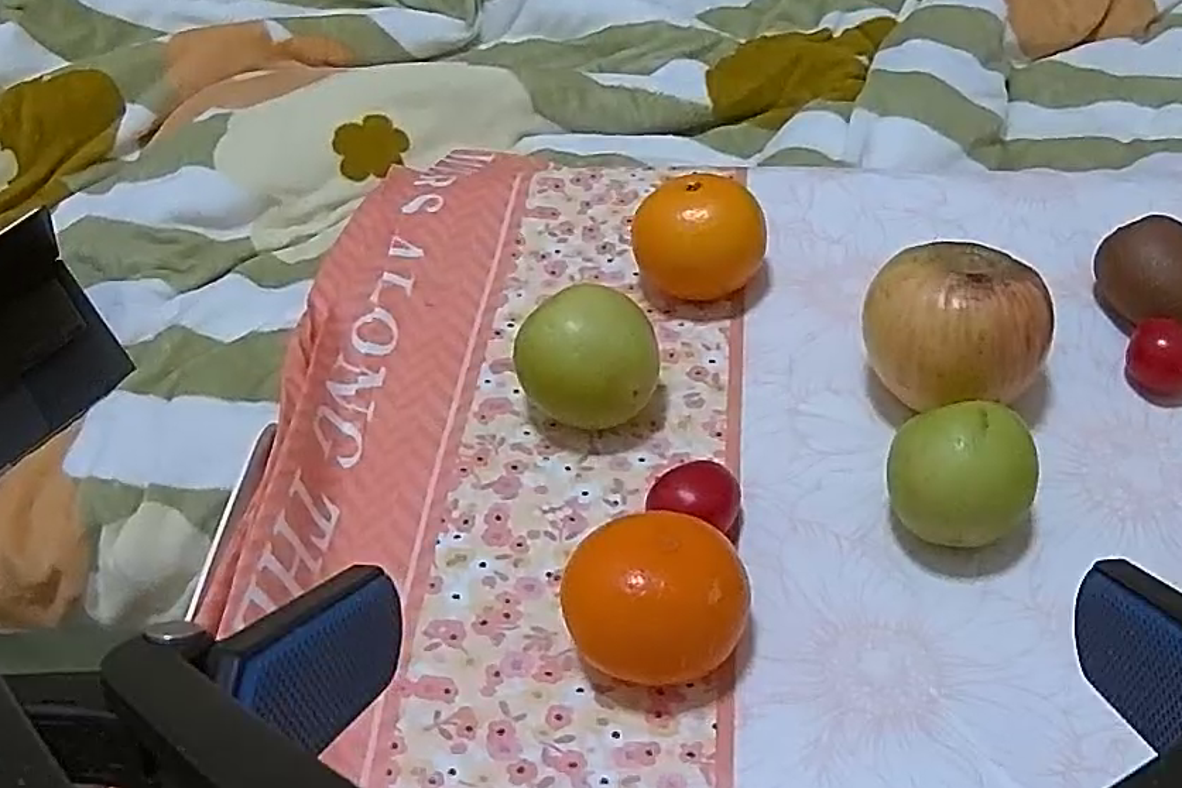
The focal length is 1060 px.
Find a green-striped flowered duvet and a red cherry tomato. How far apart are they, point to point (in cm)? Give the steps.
Green-striped flowered duvet: at (600, 16), depth: about 101.5 cm
Red cherry tomato: at (695, 496), depth: about 35.9 cm
Difference in the image plane: about 39.3 cm
Depth difference = 101.5 - 35.9 = 65.6 cm
Straight-line distance = sqrt(difference in the image plane^2 + depth difference^2) = sqrt(39.3^2 + 65.6^2) = 76.5 cm
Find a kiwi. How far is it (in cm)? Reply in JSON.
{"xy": [1158, 273], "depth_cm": 42.8}
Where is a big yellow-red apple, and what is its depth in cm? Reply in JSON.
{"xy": [956, 322], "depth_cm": 37.3}
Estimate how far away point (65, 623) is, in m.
0.618
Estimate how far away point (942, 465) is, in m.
0.344
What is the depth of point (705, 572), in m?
0.313
